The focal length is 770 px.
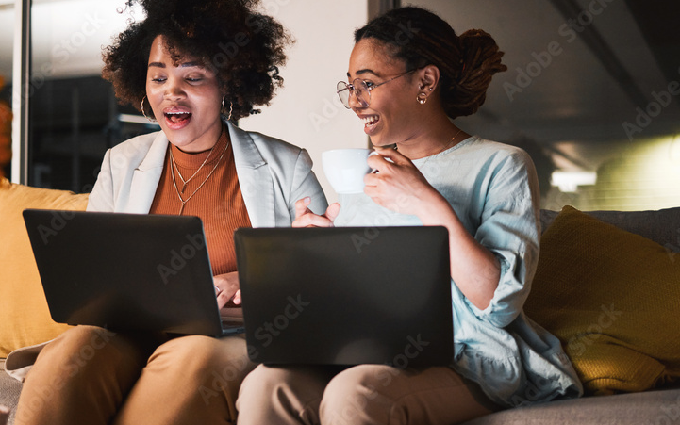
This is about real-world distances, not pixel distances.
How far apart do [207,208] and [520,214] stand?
818mm

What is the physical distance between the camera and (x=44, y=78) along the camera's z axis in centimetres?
354

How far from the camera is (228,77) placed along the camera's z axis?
2.12 m

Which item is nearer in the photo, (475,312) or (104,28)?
(475,312)

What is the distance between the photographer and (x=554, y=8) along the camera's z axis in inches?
116

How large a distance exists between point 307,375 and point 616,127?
6.07 ft

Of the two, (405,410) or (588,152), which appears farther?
(588,152)

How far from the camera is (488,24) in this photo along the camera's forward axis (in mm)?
3006

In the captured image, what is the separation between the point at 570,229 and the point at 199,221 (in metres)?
1.00

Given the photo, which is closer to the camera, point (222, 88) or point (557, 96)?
point (222, 88)

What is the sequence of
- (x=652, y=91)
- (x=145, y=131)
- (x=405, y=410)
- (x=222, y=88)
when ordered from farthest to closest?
(x=145, y=131)
(x=652, y=91)
(x=222, y=88)
(x=405, y=410)

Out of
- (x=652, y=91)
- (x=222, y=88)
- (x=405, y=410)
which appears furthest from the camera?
(x=652, y=91)

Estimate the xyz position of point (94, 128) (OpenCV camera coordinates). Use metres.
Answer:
(-1.12, -0.38, 3.47)

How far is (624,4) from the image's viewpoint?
9.39ft

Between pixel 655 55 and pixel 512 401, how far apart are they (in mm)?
1775

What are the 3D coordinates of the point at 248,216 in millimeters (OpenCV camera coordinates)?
(-232, 10, 1943)

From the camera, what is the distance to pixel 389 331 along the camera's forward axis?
125cm

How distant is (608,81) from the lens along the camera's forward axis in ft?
9.27

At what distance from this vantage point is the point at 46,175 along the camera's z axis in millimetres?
3478

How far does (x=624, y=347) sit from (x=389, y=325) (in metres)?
0.68

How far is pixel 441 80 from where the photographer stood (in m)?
1.75

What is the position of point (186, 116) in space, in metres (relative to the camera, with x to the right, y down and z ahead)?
(-0.40, -0.25, 1.99)

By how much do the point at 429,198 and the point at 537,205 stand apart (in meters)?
0.25
